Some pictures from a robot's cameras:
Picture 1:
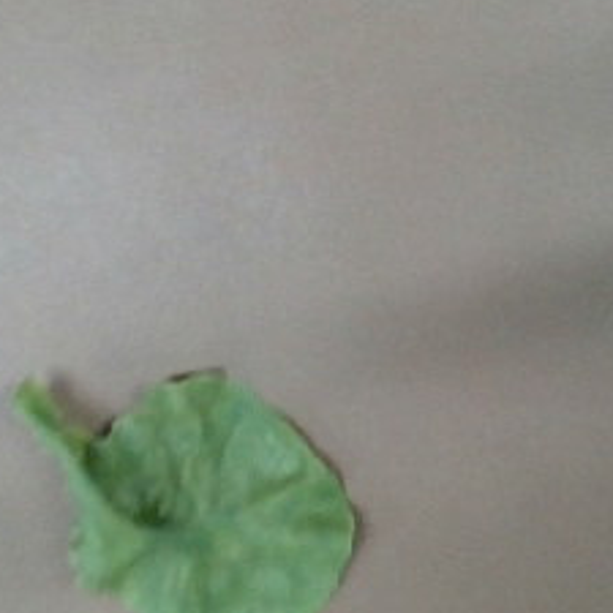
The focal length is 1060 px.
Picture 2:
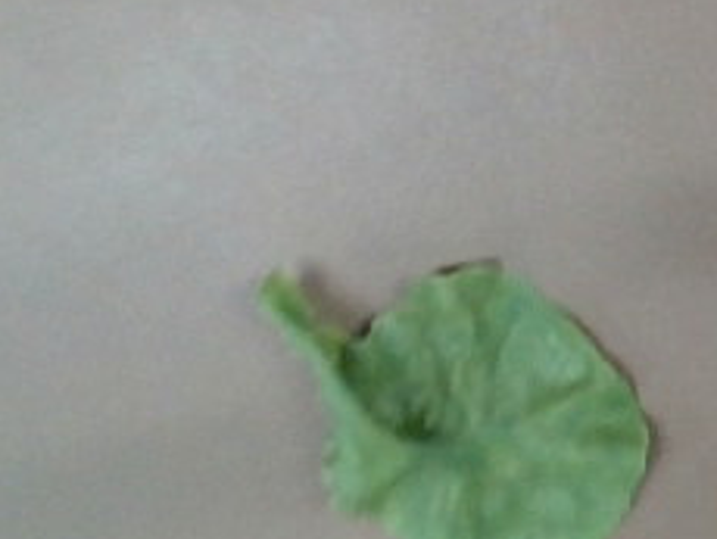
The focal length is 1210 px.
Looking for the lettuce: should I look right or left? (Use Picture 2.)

right

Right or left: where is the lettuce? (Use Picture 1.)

left

